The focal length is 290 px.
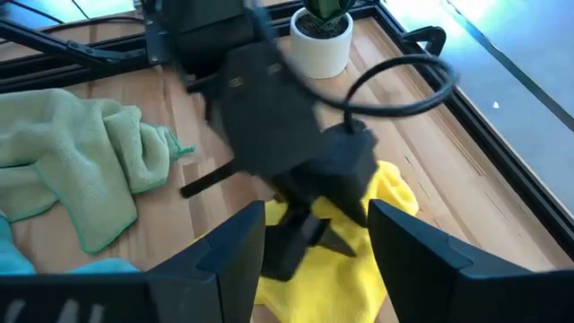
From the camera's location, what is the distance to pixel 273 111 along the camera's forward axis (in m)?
0.186

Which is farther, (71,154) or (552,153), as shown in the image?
(552,153)

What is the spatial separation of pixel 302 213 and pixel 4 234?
360 mm

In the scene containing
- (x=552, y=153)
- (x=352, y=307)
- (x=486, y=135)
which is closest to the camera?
(x=352, y=307)

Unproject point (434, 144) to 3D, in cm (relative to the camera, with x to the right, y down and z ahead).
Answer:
(20.7, -2.5, 41.8)

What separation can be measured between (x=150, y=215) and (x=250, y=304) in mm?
327

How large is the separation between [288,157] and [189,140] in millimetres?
278

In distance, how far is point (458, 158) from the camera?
1.331 feet

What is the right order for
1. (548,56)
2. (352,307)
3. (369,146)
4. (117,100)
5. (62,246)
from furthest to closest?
(548,56) > (117,100) > (62,246) > (352,307) > (369,146)

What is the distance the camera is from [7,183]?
1.203 ft

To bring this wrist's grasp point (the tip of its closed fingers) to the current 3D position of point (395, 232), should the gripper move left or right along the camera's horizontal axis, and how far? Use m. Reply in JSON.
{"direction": "right", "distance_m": 0.019}

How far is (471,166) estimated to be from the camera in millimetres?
399

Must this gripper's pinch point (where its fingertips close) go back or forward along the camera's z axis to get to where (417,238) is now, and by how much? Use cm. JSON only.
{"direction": "back", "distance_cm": 3.6}

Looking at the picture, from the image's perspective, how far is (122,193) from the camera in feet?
1.177

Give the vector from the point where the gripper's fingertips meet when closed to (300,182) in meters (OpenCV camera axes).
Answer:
(-0.003, -0.001, 0.144)

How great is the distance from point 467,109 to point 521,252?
0.211 meters

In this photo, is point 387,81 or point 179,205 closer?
point 179,205

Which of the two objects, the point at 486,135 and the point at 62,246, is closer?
the point at 62,246

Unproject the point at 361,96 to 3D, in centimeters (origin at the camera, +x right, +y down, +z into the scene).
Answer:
(11.4, -10.6, 46.4)

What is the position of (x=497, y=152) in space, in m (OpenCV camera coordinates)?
(0.283, -0.013, 0.395)

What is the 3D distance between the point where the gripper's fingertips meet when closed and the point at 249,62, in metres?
0.117

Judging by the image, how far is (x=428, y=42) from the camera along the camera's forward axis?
1.691 feet

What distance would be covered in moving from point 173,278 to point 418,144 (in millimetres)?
429

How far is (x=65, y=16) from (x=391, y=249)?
2.459 feet

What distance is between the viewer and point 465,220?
359 millimetres

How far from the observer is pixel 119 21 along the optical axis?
0.564 metres

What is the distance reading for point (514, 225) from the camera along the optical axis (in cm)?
35.5
